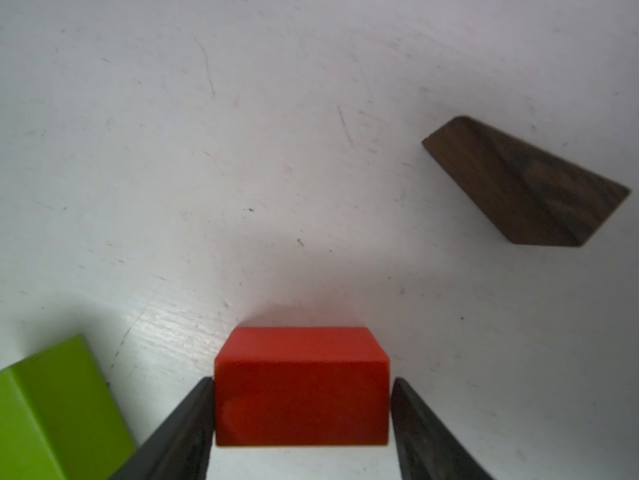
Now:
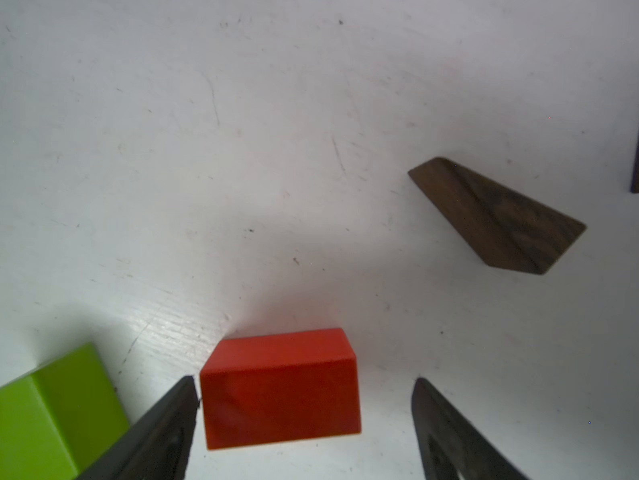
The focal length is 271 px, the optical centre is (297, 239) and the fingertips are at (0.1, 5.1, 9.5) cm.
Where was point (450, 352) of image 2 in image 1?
[470, 341]
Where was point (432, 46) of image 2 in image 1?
[446, 2]
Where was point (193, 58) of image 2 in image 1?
[185, 24]
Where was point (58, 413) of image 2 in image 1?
[41, 410]
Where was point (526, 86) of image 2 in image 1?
[550, 44]
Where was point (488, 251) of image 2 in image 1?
[514, 225]
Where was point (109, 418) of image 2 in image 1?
[102, 416]
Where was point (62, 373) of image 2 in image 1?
[45, 365]
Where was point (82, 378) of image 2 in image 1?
[69, 372]
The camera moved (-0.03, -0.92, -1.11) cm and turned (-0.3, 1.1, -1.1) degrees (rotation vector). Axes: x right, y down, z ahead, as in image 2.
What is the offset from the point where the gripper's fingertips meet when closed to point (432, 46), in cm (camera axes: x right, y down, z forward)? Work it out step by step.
Same point in image 1: (446, 2)
Lens distortion: small
Corrected for the turn = (446, 2) rotated by (0.3, -1.1, 1.1) degrees = (444, 5)
Disparity in y = 5 - 46 = -41 px
Pixels from centre = 5 - 239 = -234 px
Depth = (focal length * move down - pixels from centre * move ahead) / disparity = (271 * (-0.92) - (-234) * (-1.11)) / (-41) = (-249.32 - 259.74) / (-41) = -509.06 / (-41) = 12.4 cm
Right of the camera ≈ 6.2 cm
Down from the camera ≈ -8.3 cm
From the fingertips = (right, down, depth) - fingertips = (6.2, -8.3, 12.4) - (0.1, 5.1, 9.5) = (6.1, -13.4, 2.9) cm
Would the fingertips close on that exact spot? no
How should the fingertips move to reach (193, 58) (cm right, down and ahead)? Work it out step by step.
Same point in image 1: (185, 24)
Lens distortion: small
Corrected for the turn = (185, 24) rotated by (0.3, -1.1, 1.1) degrees = (183, 18)
Disparity in y = 18 - 58 = -40 px
Pixels from centre = 18 - 239 = -221 px
Depth = (focal length * move down - pixels from centre * move ahead) / disparity = (271 * (-0.92) - (-221) * (-1.11)) / (-40) = (-249.32 - 245.31) / (-40) = -494.63 / (-40) = 12.4 cm
Right of the camera ≈ -4.8 cm
Down from the camera ≈ -7.8 cm
From the fingertips = (right, down, depth) - fingertips = (-4.8, -7.8, 12.4) - (0.1, 5.1, 9.5) = (-4.9, -12.9, 2.9) cm
Would the fingertips close on that exact spot? no
